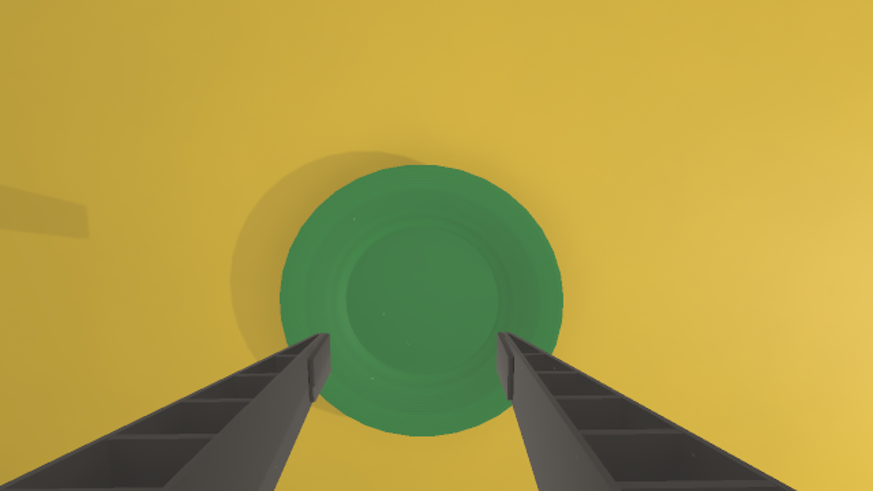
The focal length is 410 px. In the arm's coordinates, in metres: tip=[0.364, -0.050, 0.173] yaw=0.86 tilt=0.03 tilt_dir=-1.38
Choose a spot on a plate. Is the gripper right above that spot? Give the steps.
Plate: at (420, 296)
Where the gripper would land: (422, 287)
Error right in the picture ≈ -0.001 m
Error up in the picture ≈ -0.006 m
Picture right, in the arm's axes = (cos(yaw), sin(yaw)) = (cos(0.86), sin(0.86)) = (0.652, 0.758)
Picture up, in the arm's axes = (-sin(yaw), cos(yaw)) = (-0.758, 0.652)
Move = error right × picture right + error up × picture up = -0.001 × (0.652, 0.758) + (-0.006) × (-0.758, 0.652) = (0.004, -0.005) m
Goal = tip + move = (0.364, -0.050) + (0.004, -0.005) = (0.368, -0.055) m
Distance to move = √(0.004² + (-0.005)²) = 0.006 m
Lined up (within 0.02 m)? 0.006 < 0.02, so yes
